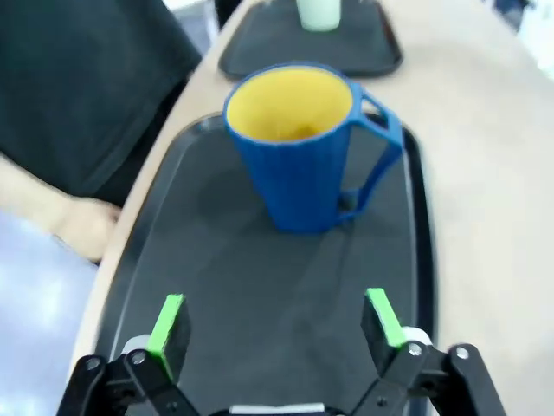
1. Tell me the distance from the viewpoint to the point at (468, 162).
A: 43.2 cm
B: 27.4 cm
B: 27.4 cm
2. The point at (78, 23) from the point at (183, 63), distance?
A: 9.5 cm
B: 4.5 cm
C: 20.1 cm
C: 20.1 cm
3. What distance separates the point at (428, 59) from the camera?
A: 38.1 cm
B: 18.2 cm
A: 38.1 cm
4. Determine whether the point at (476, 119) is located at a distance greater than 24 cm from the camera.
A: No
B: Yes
B: Yes
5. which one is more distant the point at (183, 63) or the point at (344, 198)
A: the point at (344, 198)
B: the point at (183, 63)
B: the point at (183, 63)
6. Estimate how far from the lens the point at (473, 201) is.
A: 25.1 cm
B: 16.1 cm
A: 25.1 cm
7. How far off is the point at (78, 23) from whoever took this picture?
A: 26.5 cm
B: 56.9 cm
A: 26.5 cm
